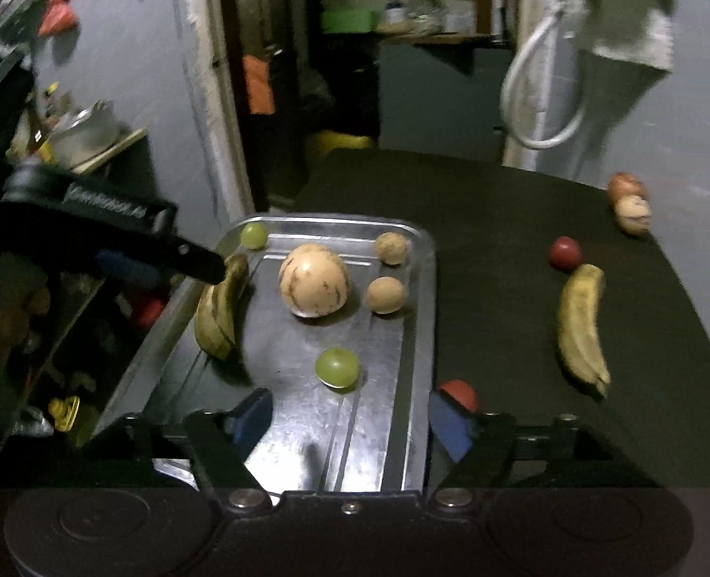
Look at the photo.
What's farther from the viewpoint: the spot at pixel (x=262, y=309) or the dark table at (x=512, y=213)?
The dark table at (x=512, y=213)
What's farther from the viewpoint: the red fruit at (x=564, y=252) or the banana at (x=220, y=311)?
The red fruit
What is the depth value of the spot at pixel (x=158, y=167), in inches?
34.4 inches
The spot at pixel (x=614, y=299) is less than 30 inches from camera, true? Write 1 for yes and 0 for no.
1
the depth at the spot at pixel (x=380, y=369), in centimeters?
23.2 centimeters
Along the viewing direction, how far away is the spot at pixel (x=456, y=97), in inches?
37.9 inches
